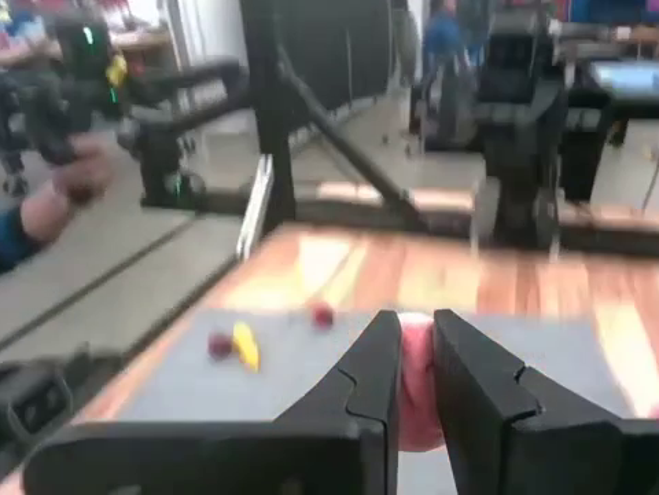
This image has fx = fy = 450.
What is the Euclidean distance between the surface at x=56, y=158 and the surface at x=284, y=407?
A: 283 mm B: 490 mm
B
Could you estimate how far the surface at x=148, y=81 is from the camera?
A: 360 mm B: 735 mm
B
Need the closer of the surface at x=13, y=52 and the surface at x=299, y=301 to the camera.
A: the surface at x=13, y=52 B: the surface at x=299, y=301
B
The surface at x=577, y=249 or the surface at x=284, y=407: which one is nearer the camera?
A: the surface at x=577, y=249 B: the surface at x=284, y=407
B
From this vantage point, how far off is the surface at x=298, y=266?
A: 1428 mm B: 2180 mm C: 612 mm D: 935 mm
C
